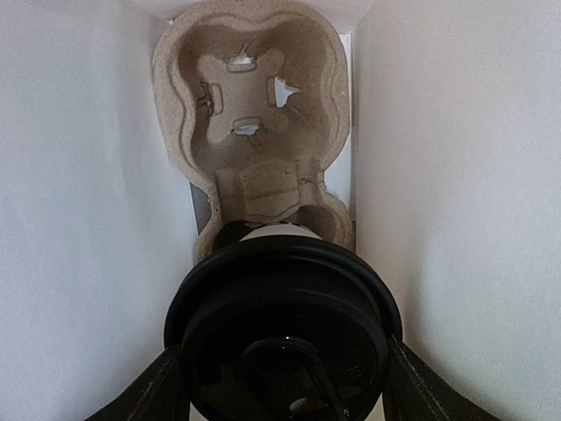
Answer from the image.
1. How far is the spot at pixel (252, 290) from where the picture was taken? Roughly is fine.
8 cm
2. What is the direct line distance between the spot at pixel (298, 253) and the spot at pixel (322, 404)? Roughly is fine.
5 cm
3. depth from camera for the spot at pixel (298, 253)
Roughly is fine.
9 cm
4. camera to the spot at pixel (258, 370) distance pls
Roughly is fine.
8 cm
5. i need the depth for the spot at pixel (322, 404)
Roughly is fine.
8 cm
6. From this vantage point, how far off is the spot at pixel (397, 376)? Roughly is fine.
8 cm
7. the depth at the spot at pixel (380, 319)? Roughly is fine.
9 cm
